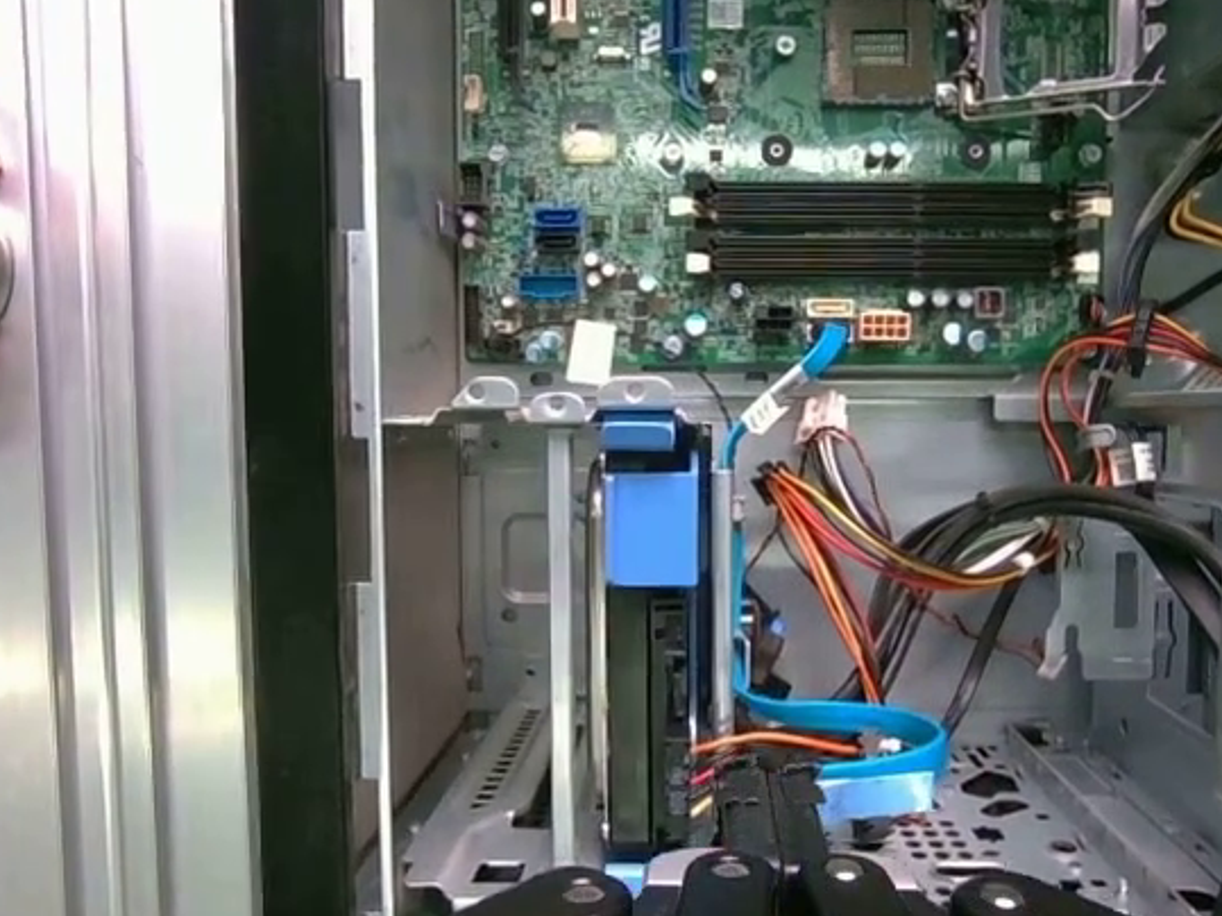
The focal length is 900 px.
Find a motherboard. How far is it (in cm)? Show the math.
Pixel: (719, 162)
Edge pixels: (461, 138), (1105, 143)
Size in the image = √((1105 − 461)² + (143 − 138)²) = 644 px
Real size ≈ 24.6 cm
Distance from the camera = focal length × real size ÷ size in the image = 900 × 24.6 ÷ 644 = 34.4 cm
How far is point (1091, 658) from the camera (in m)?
0.310
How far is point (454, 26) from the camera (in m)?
0.341
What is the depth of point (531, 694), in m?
0.364
